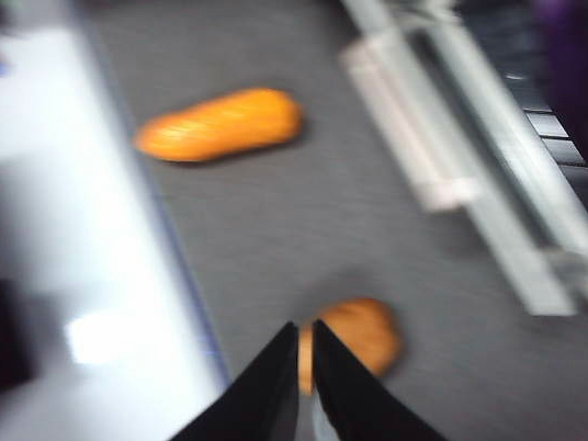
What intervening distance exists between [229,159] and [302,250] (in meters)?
0.107

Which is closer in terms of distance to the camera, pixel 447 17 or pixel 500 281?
pixel 500 281

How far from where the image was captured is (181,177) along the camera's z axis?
0.440 m

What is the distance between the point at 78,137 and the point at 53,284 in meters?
0.132

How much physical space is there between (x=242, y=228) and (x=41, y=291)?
0.550 feet

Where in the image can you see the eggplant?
[574, 78]

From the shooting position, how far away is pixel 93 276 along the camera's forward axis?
1.339 feet

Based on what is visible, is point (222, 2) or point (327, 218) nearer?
point (327, 218)

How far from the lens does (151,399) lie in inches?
15.06

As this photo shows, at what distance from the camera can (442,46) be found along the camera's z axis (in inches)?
19.21

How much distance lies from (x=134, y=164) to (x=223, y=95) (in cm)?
10.5

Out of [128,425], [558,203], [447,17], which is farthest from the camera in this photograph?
[447,17]

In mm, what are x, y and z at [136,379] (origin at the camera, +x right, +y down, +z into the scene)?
(-121, 123, 386)

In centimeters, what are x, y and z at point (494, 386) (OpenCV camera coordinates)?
(16.4, 13.6, 40.5)

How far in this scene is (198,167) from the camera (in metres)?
0.445

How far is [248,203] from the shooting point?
438 millimetres

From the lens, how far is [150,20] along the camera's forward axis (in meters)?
0.489

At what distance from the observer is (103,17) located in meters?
0.486
